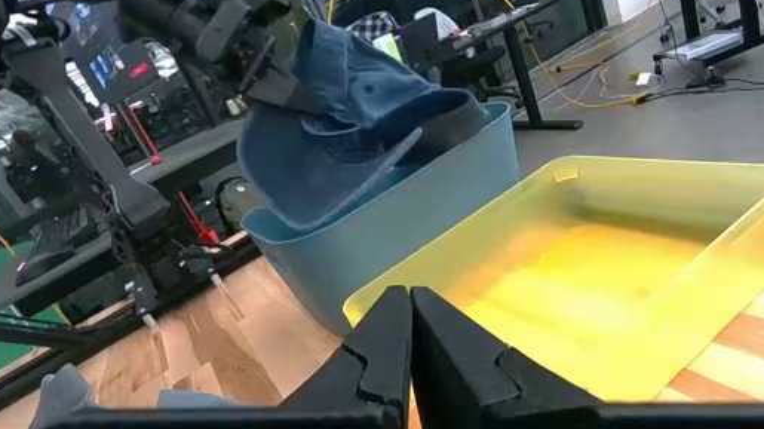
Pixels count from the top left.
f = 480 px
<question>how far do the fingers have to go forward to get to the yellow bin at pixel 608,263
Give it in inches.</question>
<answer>10.1 in</answer>
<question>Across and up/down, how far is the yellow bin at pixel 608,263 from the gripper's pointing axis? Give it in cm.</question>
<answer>right by 18.2 cm / down by 11.0 cm</answer>
